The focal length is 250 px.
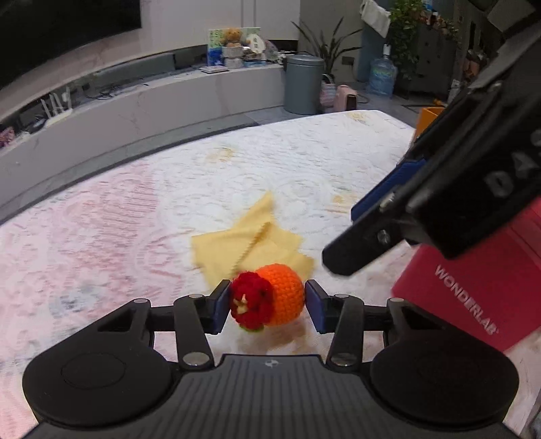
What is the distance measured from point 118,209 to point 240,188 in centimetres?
15.2

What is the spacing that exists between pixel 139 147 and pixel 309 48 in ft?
4.900

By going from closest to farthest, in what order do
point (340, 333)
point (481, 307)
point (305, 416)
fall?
point (305, 416) → point (340, 333) → point (481, 307)

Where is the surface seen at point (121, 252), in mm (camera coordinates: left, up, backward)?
(151, -27, -219)

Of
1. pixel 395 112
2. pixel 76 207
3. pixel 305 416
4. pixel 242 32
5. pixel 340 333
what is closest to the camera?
pixel 305 416

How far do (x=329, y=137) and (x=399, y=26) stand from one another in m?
2.478

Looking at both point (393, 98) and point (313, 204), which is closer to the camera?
point (313, 204)

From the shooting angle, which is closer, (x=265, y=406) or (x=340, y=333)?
(x=265, y=406)

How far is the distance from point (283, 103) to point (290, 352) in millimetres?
1709

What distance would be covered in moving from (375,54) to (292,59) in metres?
1.325

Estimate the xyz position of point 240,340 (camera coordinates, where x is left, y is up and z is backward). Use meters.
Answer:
(0.023, -0.083, -0.169)

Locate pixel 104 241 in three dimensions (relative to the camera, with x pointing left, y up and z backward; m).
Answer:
(0.179, -0.017, -0.228)

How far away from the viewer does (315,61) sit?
1.284 m

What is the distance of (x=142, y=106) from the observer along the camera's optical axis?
1161 millimetres

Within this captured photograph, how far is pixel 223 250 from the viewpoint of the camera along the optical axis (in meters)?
0.213

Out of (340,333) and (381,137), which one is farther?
(381,137)

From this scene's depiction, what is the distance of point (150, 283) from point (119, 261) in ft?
0.155

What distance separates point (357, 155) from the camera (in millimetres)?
364

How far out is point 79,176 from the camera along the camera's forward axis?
1.049 m

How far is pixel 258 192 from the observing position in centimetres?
29.0

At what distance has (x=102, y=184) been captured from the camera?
0.301 meters

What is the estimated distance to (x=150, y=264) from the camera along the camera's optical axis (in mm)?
212

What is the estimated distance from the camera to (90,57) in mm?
936
